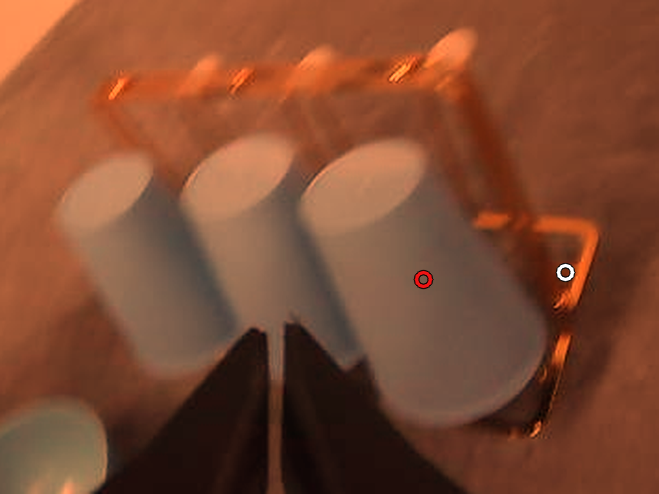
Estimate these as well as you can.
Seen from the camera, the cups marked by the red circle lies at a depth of thirty-three centimetres.
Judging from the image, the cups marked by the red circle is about thirteen centimetres long.
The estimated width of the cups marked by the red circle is seven centimetres.
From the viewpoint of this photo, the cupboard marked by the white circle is forty-four centimetres away.
